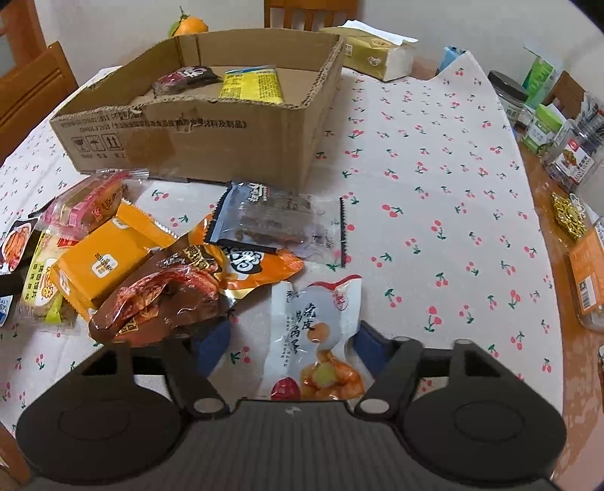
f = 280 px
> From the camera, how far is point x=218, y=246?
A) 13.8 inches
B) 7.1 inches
B
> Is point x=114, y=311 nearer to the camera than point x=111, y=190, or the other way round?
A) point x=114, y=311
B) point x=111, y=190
A
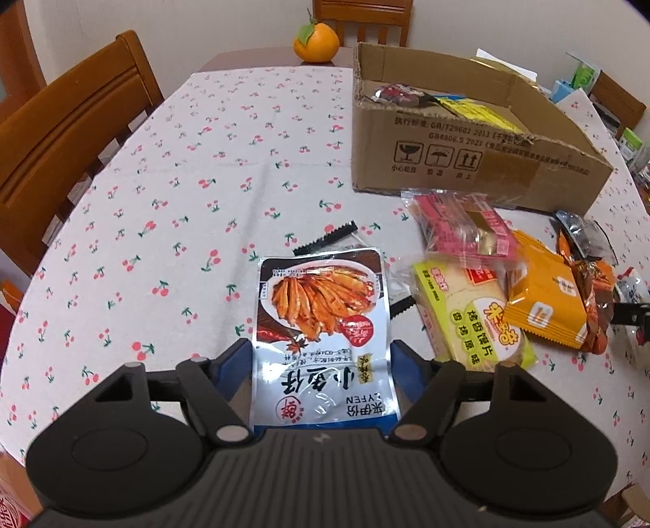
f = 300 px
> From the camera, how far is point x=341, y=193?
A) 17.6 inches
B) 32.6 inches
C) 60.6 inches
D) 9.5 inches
D
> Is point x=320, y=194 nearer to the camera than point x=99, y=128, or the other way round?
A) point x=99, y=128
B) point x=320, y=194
B
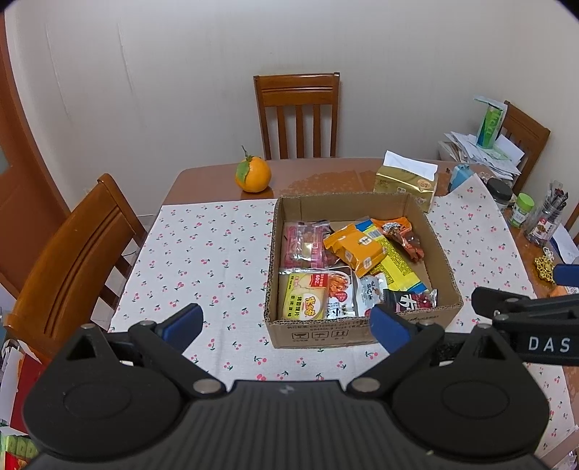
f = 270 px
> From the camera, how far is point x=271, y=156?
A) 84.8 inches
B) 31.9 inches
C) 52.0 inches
C
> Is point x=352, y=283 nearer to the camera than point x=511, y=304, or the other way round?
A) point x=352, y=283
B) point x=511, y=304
B
